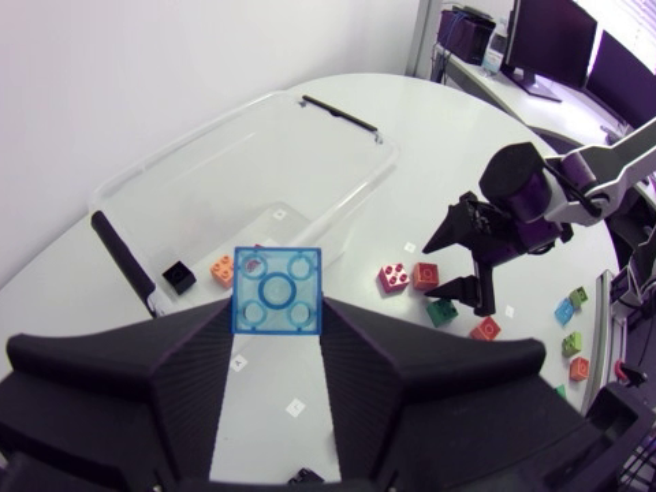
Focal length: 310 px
(1) Please report the distance between the lens and the light blue brick located at (278, 289). (Unit: millimeters) A rough figure will do. Spell it out.
Solution: One hundred six millimetres.
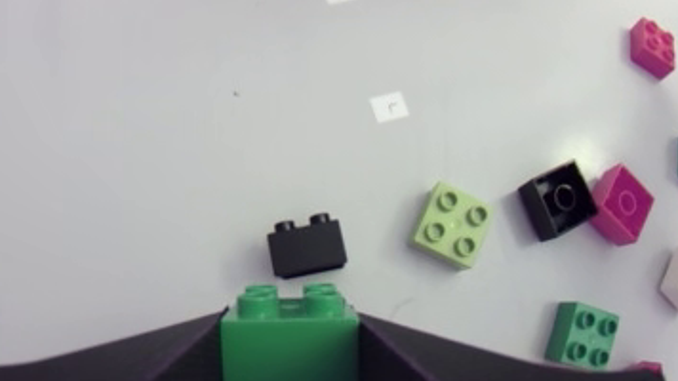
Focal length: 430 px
(2) Please report the distance between the lens and the green brick located at (290, 349). (Unit: millimeters) A rough figure will do. Spell it out.
Solution: Ninety-four millimetres.
